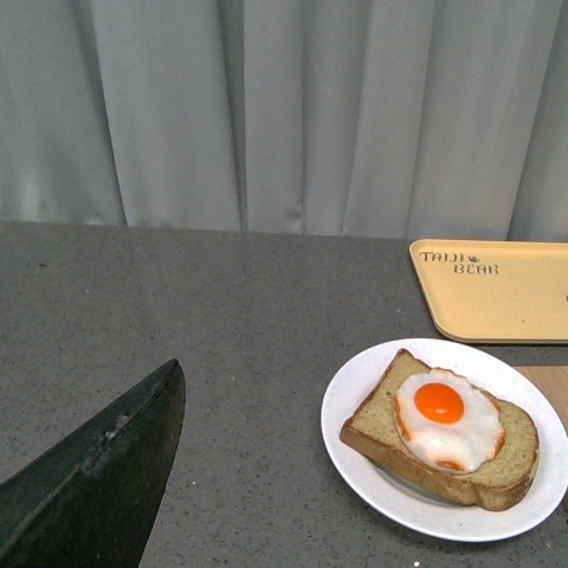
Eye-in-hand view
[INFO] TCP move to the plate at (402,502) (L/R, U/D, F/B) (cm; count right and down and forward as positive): 3.9, 23.4, 13.8
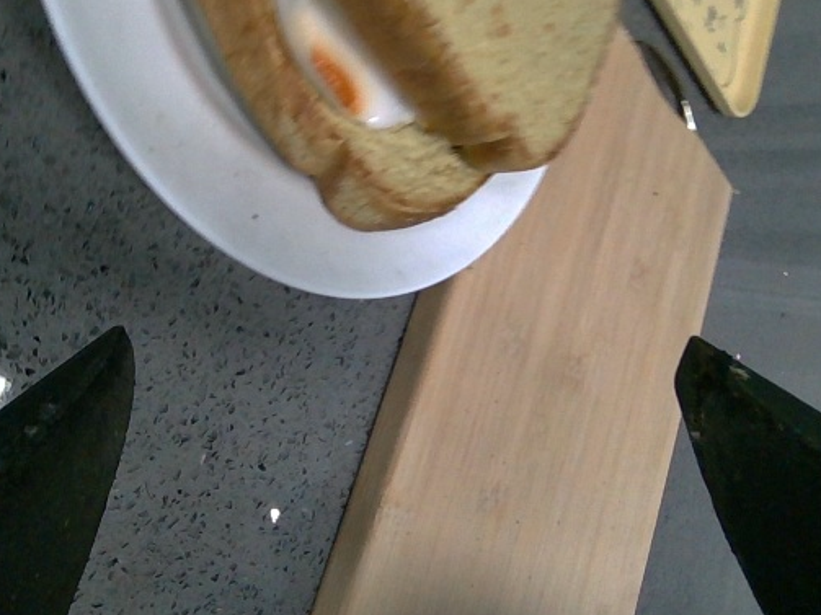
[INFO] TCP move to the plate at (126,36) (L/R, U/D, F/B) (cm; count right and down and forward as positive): -5.6, -3.5, 6.3
